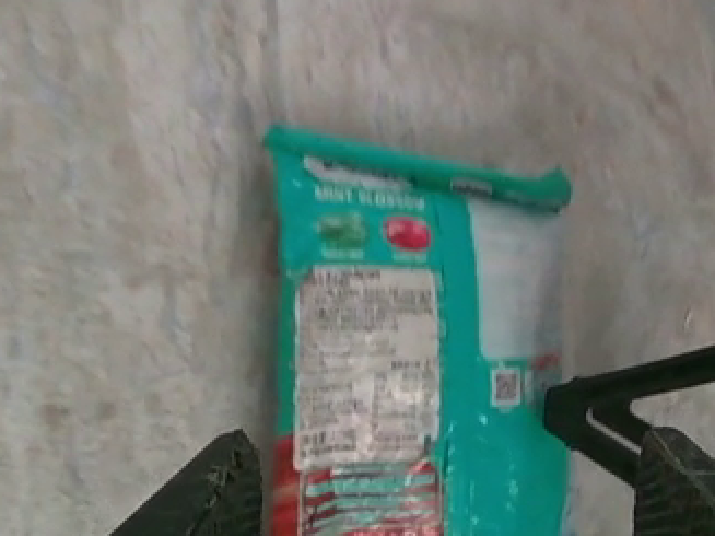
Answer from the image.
Estimate the distance between the camera and the packet at pixel <407, 397>.
The camera is 26.5 cm from the packet at pixel <407, 397>.
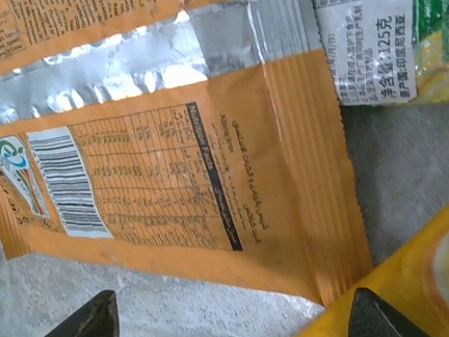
Estimate the distance between the camera and the orange packet at pixel <202, 173>.
The camera is 11.2 cm from the orange packet at pixel <202, 173>.
